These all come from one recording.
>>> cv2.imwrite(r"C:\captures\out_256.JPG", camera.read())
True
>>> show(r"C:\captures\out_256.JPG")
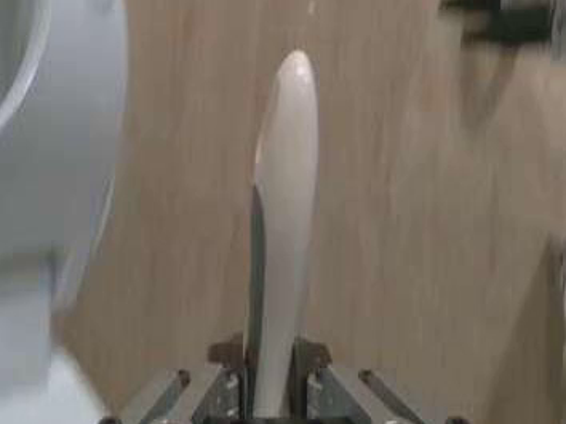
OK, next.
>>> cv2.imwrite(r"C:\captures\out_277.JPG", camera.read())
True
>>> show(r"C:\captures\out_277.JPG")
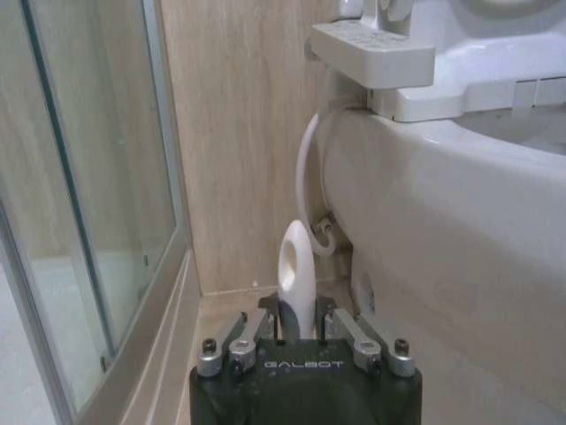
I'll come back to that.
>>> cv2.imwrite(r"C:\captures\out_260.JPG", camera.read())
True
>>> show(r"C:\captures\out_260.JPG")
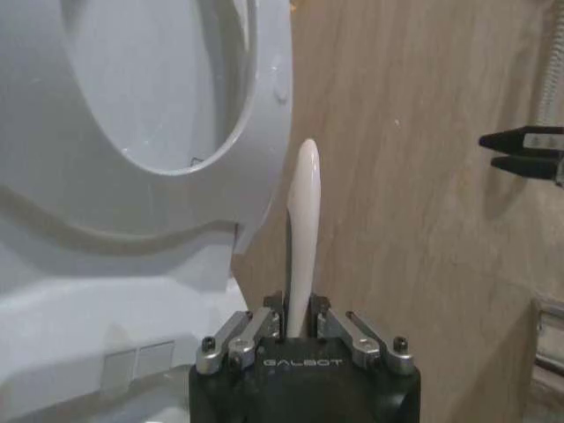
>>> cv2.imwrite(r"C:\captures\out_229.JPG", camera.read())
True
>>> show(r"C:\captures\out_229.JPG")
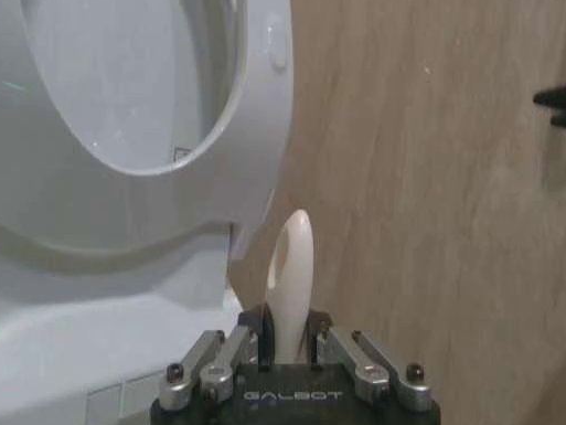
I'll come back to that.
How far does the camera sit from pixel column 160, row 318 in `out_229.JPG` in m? about 0.394 metres
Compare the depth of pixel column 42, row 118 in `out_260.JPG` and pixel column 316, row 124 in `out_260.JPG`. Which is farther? pixel column 316, row 124 in `out_260.JPG`
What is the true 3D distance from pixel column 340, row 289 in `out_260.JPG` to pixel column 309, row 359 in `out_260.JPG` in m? about 0.566 metres
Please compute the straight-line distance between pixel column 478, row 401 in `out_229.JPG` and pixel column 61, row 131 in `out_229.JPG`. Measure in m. about 0.638 metres
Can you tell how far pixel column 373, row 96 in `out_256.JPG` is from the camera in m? about 0.656 metres
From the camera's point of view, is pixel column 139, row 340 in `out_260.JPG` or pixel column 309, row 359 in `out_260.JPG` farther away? pixel column 139, row 340 in `out_260.JPG`
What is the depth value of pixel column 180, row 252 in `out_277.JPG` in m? about 0.665 metres
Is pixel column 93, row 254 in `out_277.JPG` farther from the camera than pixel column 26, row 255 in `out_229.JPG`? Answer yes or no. yes
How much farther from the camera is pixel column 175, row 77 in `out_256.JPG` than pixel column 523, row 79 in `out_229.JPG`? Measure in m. 0.180 metres
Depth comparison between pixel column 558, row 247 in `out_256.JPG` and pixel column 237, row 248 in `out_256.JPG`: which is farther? pixel column 237, row 248 in `out_256.JPG`
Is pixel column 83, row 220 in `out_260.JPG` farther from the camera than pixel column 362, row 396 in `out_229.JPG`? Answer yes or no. yes
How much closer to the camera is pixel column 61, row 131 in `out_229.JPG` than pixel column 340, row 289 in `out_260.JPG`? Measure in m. 0.419 metres
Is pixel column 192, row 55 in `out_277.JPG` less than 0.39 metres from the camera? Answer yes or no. no
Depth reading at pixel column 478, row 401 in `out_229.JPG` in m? about 0.581 metres
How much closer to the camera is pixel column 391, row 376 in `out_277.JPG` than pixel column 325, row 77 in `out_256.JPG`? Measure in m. 0.570 metres
